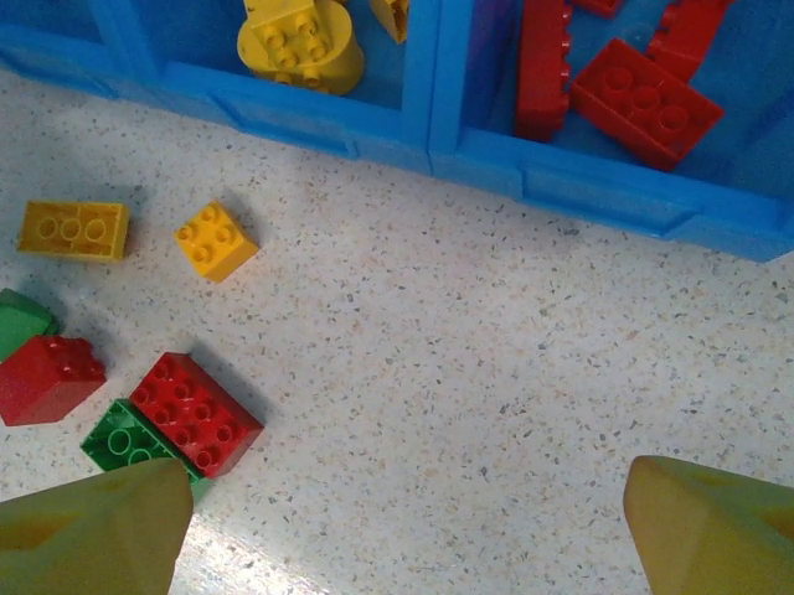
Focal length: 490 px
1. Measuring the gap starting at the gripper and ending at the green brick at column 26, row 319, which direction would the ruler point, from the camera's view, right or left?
Left.
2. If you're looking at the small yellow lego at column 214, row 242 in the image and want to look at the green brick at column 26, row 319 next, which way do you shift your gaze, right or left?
Left.
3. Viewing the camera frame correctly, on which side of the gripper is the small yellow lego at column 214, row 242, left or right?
Left.
